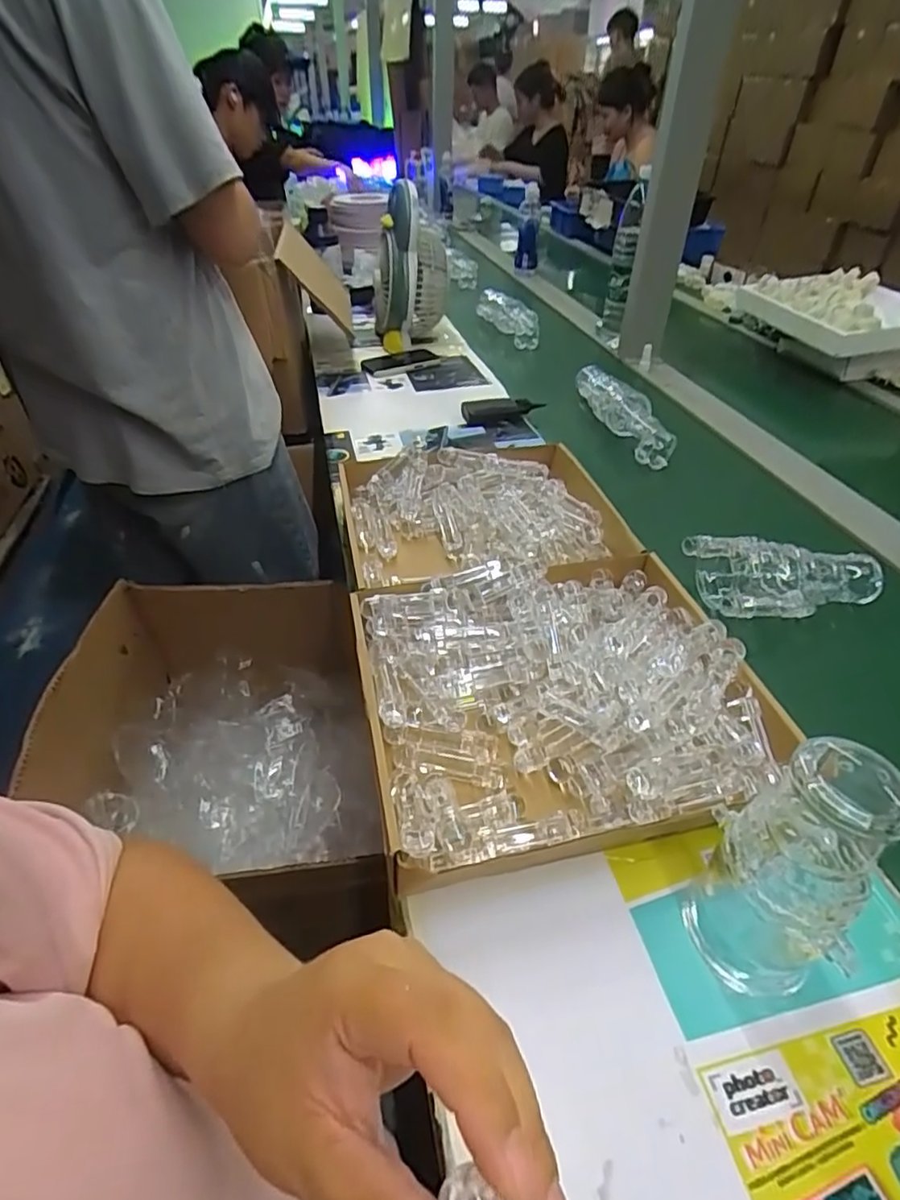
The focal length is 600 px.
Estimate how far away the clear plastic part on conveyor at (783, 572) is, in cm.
65.0
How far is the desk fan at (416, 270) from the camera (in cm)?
128.9
